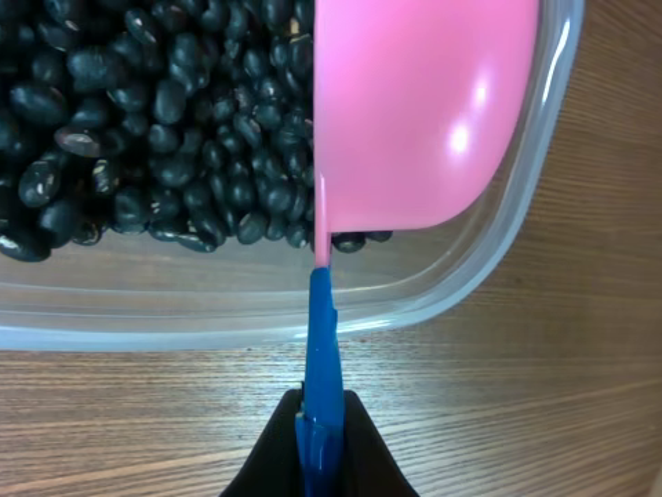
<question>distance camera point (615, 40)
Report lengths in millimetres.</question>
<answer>224 millimetres.</answer>
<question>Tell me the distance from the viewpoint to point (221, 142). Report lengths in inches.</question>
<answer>5.1 inches.</answer>
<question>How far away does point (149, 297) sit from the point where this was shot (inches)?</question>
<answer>6.4 inches.</answer>
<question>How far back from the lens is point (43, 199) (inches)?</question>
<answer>3.7 inches.</answer>
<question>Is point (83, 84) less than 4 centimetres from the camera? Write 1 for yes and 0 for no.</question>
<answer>0</answer>
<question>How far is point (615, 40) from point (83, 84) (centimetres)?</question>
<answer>24.4 centimetres.</answer>
